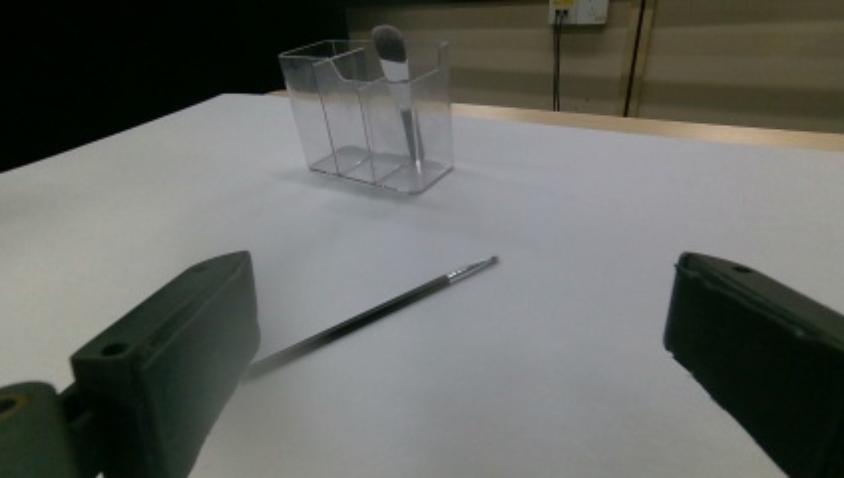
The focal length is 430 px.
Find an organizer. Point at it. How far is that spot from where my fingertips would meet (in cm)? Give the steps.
Where the fingertips would meet: at (455, 263), depth: about 11.2 cm
Organizer: at (361, 148), depth: about 33.8 cm
Ahead = object depth - fingertip depth = 33.8 - 11.2 = 22.6 cm
Right of the fingertips: about -5.6 cm
Down from the fingertips: about -7.7 cm
Distance = sqrt(ahead^2 + right^2 + down^2) = sqrt(22.6^2 + (-5.6)^2 + (-7.7)^2) = 24.5 cm
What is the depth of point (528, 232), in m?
0.28
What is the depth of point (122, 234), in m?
0.33
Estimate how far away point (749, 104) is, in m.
1.24
